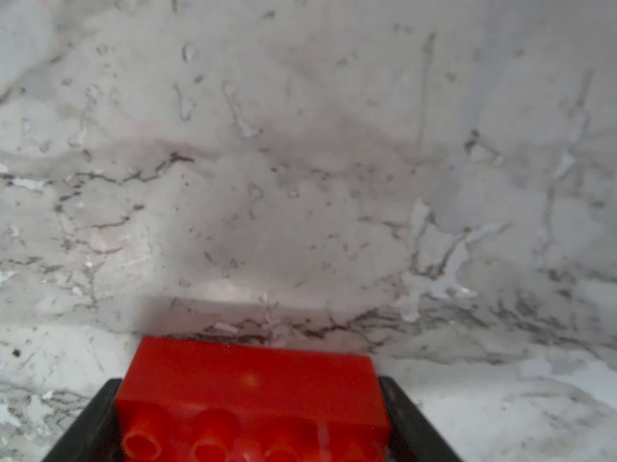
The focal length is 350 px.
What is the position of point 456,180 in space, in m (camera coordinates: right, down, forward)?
(0.030, -0.011, 0.083)

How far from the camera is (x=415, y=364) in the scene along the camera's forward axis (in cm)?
10.5

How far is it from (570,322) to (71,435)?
119 millimetres

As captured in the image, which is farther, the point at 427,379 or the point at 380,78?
the point at 427,379

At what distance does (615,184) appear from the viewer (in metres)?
0.087

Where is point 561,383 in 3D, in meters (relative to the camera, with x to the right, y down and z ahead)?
(0.064, 0.037, 0.111)

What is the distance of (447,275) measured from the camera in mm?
93

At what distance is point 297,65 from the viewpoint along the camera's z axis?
0.225 feet

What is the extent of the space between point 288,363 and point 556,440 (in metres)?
0.082

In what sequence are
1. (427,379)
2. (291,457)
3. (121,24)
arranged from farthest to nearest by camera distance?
(427,379) → (291,457) → (121,24)

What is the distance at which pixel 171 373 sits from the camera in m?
0.085

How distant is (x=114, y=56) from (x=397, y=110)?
5.9cm

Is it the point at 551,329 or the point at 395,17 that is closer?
the point at 395,17

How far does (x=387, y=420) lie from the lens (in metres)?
0.088

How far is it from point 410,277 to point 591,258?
0.039 meters

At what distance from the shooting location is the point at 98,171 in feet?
0.238

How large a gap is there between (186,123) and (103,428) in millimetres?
67

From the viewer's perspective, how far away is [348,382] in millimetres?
93

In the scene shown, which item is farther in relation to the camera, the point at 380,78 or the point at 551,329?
the point at 551,329

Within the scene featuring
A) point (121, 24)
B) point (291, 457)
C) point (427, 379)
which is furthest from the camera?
point (427, 379)

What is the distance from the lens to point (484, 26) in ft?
0.229

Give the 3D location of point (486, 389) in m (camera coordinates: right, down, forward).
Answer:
(0.046, 0.040, 0.110)
